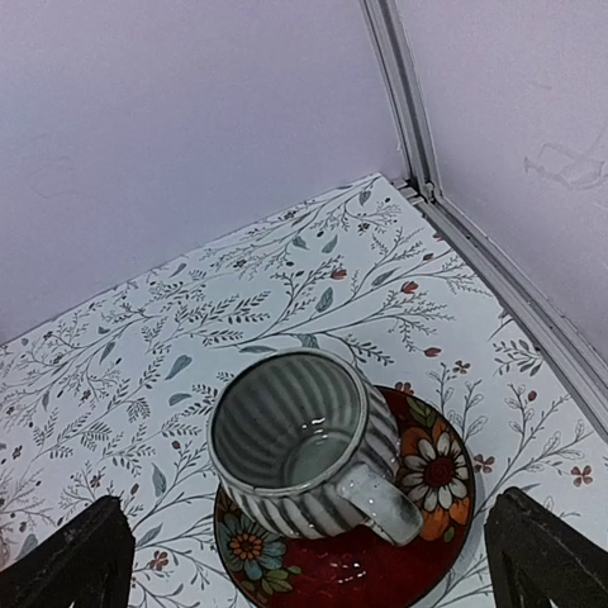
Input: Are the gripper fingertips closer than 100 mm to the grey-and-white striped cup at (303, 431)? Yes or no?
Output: No.
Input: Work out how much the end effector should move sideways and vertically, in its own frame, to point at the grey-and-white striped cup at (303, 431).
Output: Left: 1 mm / down: 103 mm.
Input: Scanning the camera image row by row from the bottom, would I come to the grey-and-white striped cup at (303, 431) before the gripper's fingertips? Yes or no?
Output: No.
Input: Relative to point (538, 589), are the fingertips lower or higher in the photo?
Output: Higher.
